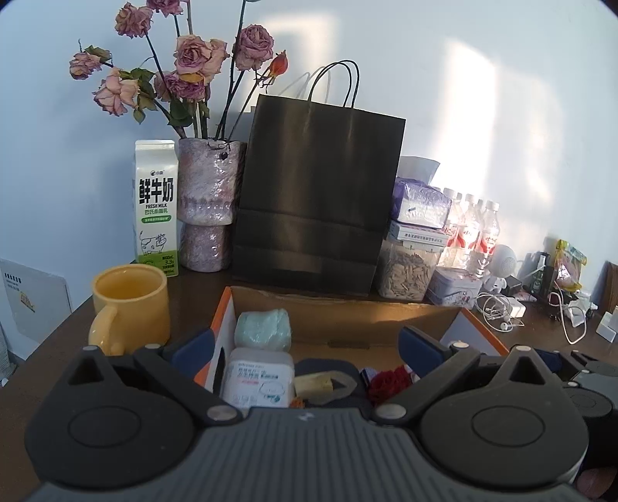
Q: How about the black paper bag, does it exceed 10 centimetres across? Return a boolean.
A: True
Q: Out of the black paper bag and the yellow mug, which one is the farther away?
A: The black paper bag lies farther out.
